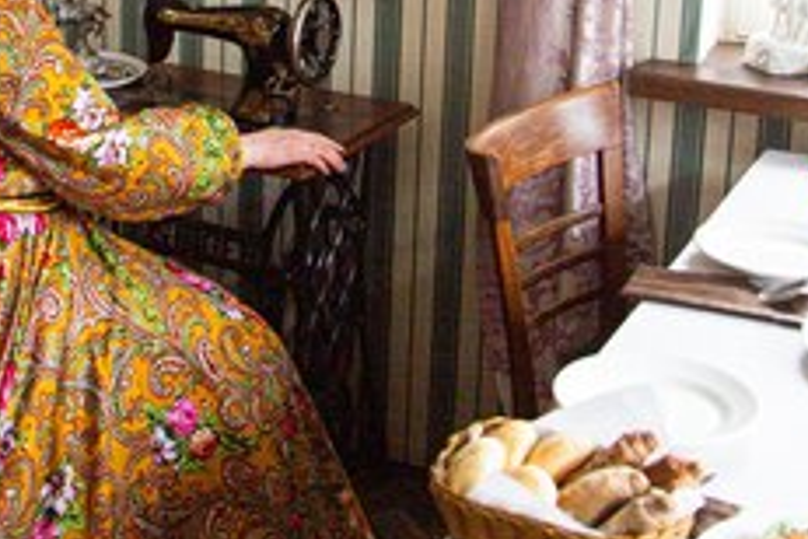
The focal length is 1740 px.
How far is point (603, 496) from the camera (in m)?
1.515
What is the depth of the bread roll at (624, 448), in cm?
160.5
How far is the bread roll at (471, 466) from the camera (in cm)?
154.1
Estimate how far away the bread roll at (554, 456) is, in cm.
159.0
